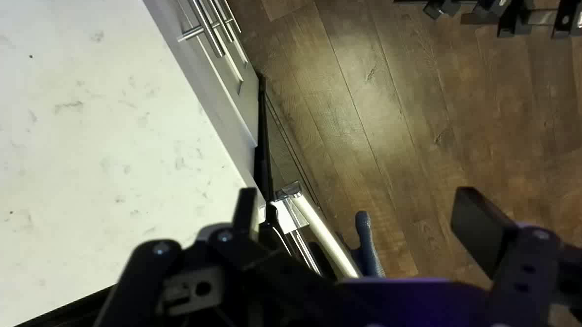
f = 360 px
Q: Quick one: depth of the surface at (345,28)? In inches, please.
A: 47 inches.
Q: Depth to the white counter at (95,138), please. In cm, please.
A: 35 centimetres.
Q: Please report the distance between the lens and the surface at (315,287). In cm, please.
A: 9 centimetres.
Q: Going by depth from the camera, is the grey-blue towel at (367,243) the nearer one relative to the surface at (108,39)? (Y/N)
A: N.
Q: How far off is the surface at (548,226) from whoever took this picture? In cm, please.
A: 157 centimetres.
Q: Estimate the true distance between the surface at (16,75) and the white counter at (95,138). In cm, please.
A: 8 centimetres.
